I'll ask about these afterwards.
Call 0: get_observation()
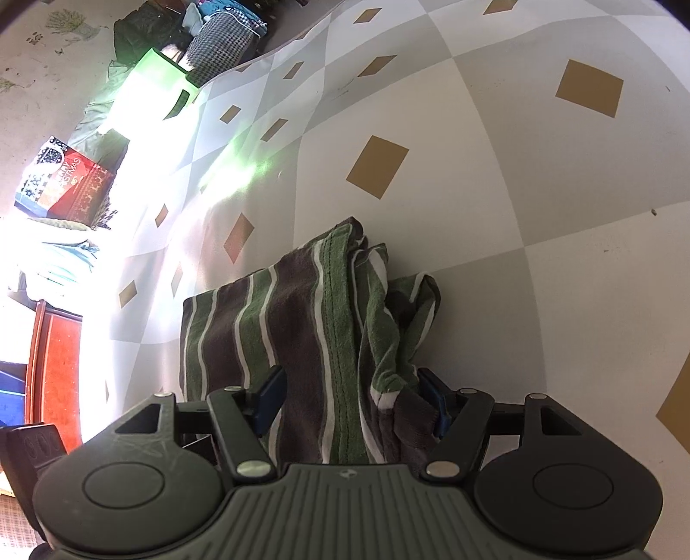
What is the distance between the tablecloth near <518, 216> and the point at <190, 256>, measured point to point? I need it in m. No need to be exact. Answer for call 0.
0.39 metres
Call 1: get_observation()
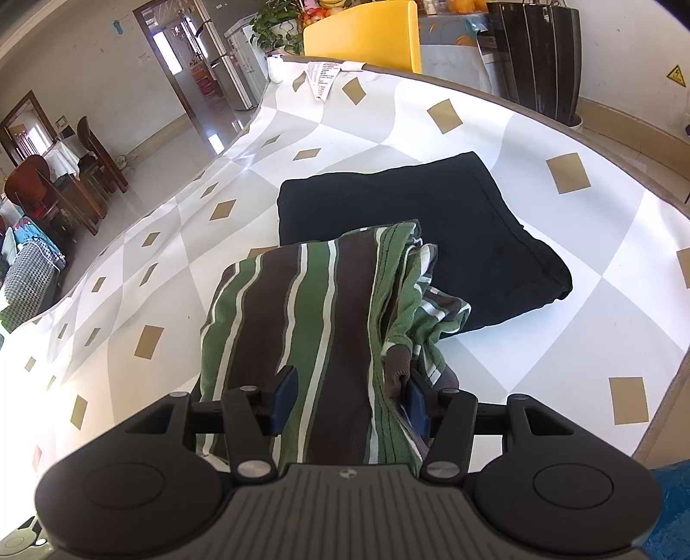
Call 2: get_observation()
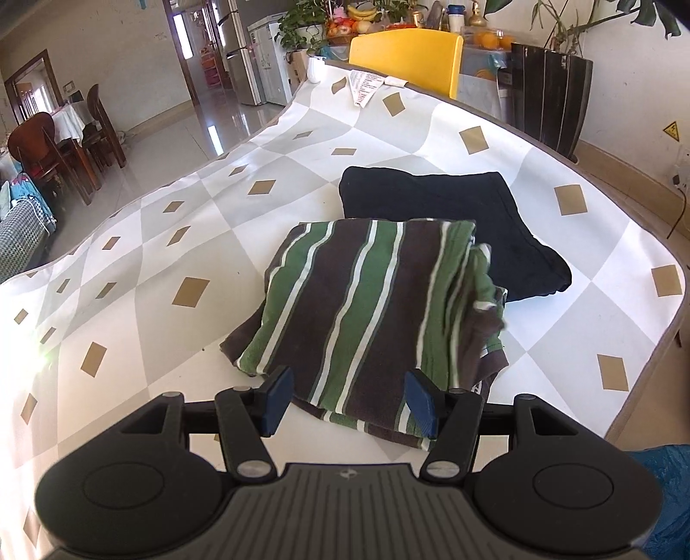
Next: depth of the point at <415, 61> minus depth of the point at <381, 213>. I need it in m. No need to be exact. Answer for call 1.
0.09 metres
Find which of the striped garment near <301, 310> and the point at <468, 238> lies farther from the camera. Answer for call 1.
the point at <468, 238>
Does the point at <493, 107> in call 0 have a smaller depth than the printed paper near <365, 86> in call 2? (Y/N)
Y
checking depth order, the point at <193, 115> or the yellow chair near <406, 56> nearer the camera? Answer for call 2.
the yellow chair near <406, 56>
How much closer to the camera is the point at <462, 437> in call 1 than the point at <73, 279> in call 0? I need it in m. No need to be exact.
0.49 metres
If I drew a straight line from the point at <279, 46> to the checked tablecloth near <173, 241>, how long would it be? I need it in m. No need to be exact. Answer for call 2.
1.93 metres
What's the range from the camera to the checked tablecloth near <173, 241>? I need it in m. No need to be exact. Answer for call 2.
0.48 metres
